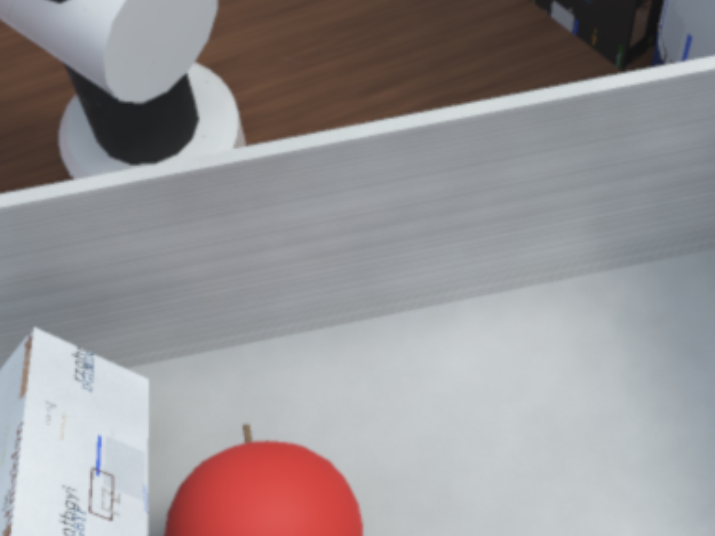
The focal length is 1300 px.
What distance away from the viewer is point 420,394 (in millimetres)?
476

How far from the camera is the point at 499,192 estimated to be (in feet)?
1.421

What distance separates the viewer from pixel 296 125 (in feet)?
1.785

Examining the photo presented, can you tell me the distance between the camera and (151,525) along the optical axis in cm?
45.8

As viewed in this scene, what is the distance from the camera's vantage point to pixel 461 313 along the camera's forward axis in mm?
491

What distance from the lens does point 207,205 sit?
40.7cm

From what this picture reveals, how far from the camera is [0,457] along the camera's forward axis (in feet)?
1.227

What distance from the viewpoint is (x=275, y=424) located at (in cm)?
47.4
